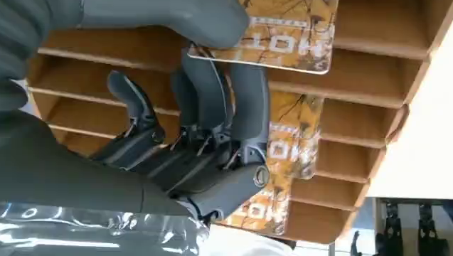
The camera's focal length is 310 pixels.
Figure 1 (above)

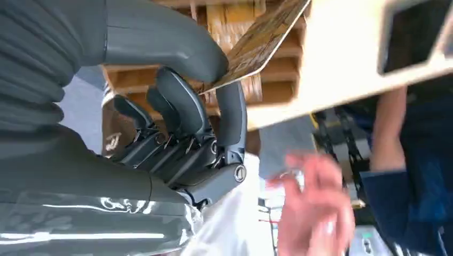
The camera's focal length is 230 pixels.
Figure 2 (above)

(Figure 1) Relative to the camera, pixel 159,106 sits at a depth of 191 mm.
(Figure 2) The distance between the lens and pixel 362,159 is 2118 mm.
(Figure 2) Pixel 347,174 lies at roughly 2203 mm from the camera.
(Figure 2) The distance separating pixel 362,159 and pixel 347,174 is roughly 204 mm.
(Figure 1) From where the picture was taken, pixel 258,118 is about 135 mm away.
